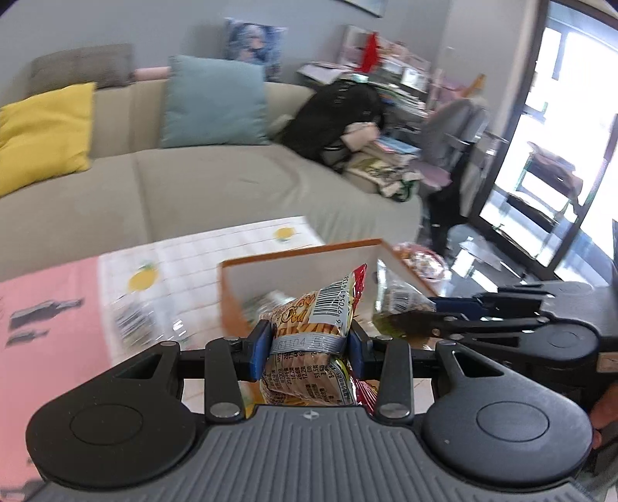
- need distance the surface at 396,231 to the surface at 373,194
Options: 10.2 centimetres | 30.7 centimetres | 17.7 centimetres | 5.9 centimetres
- 17.7 centimetres
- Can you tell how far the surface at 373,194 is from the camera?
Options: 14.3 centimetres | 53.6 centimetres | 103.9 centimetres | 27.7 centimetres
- 103.9 centimetres
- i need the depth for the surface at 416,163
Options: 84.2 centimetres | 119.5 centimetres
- 119.5 centimetres
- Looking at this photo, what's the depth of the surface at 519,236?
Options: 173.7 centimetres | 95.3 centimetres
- 173.7 centimetres
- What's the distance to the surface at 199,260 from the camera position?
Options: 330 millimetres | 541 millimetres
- 541 millimetres
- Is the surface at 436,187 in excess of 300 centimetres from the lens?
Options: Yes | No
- No
